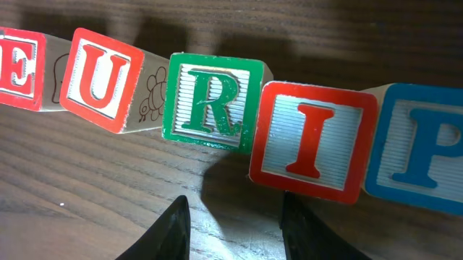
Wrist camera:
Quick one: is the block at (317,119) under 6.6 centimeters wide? Yes.
